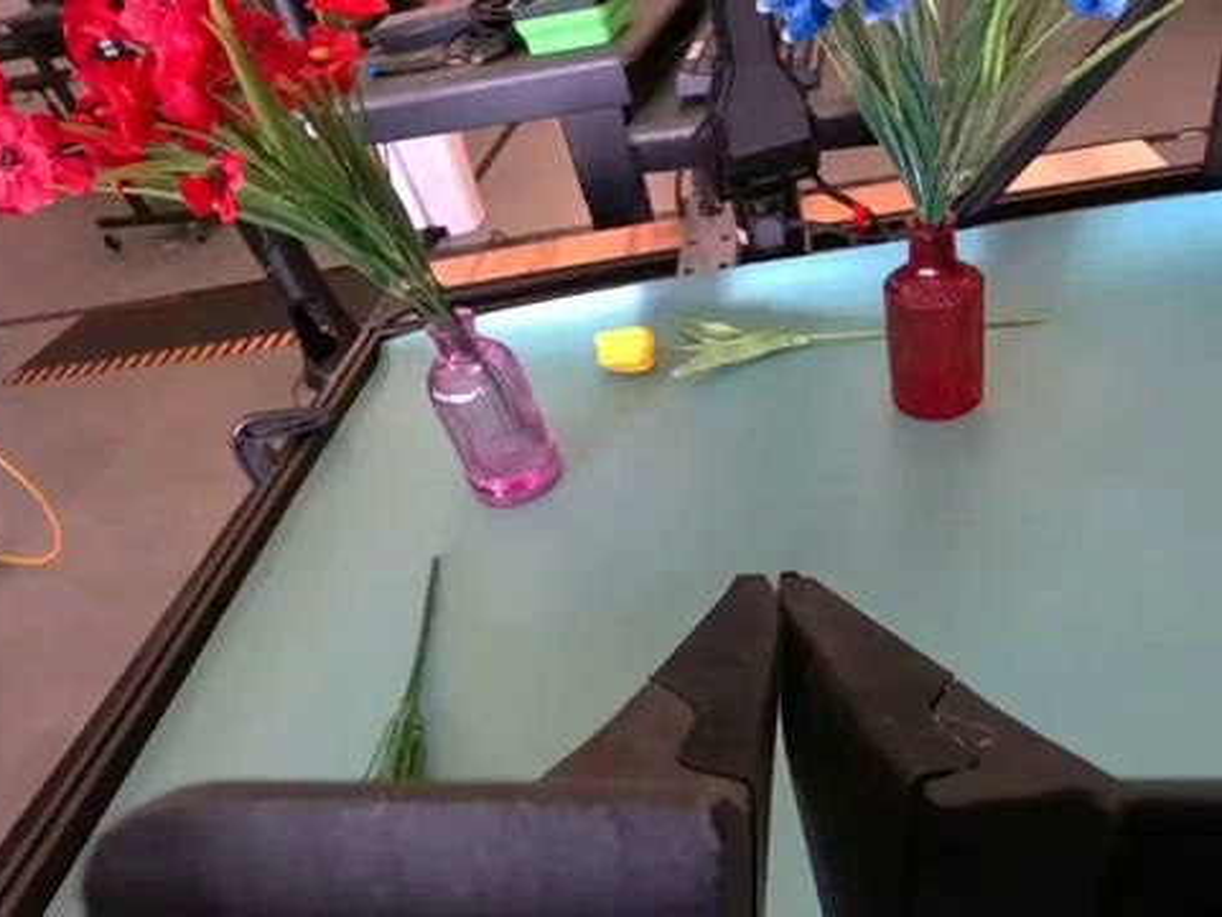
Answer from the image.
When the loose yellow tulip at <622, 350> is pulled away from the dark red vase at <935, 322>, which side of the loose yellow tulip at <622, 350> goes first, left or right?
left

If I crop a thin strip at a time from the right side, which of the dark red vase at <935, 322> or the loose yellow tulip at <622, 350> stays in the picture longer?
the loose yellow tulip

